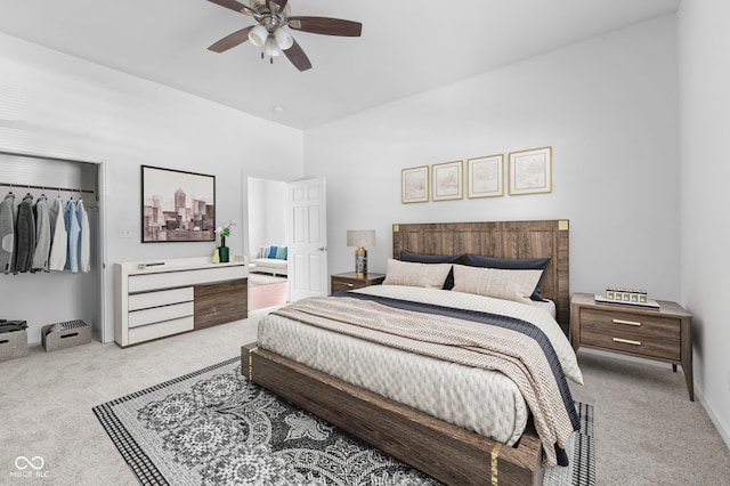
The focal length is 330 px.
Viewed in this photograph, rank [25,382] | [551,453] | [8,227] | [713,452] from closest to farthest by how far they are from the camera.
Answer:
[551,453] → [713,452] → [25,382] → [8,227]

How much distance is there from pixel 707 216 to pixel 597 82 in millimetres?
1611

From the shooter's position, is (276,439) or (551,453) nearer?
(551,453)

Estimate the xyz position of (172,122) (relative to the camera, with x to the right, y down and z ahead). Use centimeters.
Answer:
(-233, -146, 398)

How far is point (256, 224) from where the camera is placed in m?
9.59

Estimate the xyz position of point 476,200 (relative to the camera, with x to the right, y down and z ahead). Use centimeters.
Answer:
(126, -48, 370)

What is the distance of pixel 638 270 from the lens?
2.83 metres

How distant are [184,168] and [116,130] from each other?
2.47 ft

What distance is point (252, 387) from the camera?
2.42 meters

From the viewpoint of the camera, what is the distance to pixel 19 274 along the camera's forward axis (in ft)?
10.9

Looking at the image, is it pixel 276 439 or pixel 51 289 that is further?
pixel 51 289

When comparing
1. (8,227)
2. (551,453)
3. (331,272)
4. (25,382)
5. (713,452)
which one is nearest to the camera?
(551,453)

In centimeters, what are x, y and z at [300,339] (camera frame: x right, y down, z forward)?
(-42, 63, 214)

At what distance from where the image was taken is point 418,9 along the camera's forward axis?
2578 mm

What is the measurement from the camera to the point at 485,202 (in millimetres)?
3637

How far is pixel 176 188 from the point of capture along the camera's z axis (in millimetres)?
4023

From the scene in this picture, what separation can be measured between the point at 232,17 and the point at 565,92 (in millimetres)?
3061

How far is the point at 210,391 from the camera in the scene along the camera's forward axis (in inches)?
93.0

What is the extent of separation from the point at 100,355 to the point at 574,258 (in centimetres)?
460

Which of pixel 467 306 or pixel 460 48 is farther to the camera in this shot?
pixel 460 48

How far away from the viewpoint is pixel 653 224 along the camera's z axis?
9.05 ft

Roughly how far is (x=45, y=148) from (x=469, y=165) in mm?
4284

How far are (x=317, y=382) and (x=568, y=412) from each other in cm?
135
